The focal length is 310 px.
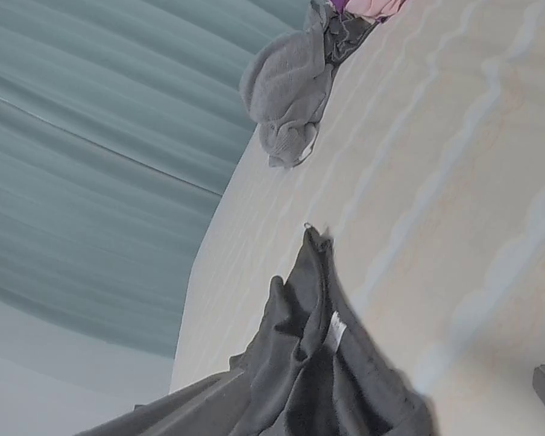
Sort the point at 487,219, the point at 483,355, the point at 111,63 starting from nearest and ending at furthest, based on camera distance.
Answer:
the point at 483,355, the point at 487,219, the point at 111,63

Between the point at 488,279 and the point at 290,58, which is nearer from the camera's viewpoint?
the point at 488,279

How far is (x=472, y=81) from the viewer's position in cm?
15.5

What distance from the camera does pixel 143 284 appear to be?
2.209 meters

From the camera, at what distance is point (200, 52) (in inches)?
58.29

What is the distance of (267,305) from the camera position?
306 millimetres

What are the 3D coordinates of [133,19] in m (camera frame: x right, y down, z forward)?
(-0.727, -0.917, 1.383)

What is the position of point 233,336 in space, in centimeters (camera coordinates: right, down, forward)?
(-6.4, 17.1, 46.2)

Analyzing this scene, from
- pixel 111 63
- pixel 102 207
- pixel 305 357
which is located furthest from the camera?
pixel 102 207

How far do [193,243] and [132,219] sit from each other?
1.308 ft

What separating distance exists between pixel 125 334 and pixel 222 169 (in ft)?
5.343

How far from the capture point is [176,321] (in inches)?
94.82

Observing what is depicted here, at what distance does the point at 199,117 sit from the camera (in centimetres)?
164.7

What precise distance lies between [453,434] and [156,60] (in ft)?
5.797

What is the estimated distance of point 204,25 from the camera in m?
1.413

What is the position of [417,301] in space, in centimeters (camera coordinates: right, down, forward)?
(7.1, 4.3, 14.2)

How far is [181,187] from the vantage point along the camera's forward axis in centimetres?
184.8

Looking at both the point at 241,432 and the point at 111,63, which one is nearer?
the point at 241,432

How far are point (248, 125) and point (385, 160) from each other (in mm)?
1524

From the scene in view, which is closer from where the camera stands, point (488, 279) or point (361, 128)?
point (488, 279)

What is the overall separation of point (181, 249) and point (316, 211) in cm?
187.0

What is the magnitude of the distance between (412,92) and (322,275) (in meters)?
0.163

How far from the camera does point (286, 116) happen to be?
17.00 inches
